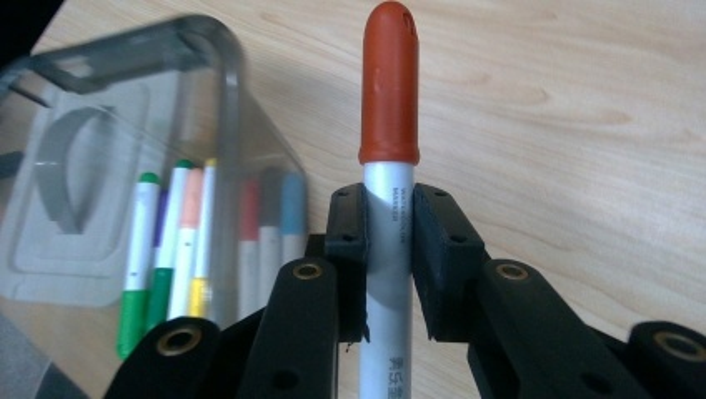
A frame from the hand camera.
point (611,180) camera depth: 22 centimetres.
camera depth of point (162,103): 24 centimetres.
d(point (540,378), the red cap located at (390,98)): 8 centimetres.
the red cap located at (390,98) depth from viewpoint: 10 centimetres.
